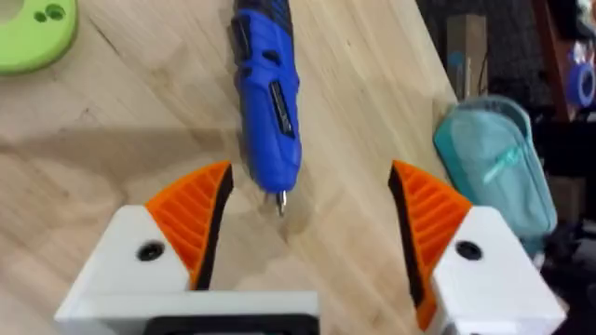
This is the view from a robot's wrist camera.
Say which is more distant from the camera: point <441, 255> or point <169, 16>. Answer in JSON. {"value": "point <169, 16>"}
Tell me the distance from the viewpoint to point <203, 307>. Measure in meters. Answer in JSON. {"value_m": 0.093}
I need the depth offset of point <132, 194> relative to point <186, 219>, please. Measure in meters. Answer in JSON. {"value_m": 0.042}
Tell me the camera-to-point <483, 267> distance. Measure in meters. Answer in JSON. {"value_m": 0.108}
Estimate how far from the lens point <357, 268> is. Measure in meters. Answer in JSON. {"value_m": 0.288}
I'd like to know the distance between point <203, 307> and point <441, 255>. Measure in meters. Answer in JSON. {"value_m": 0.077}
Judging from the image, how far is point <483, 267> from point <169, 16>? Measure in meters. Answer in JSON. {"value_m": 0.164}
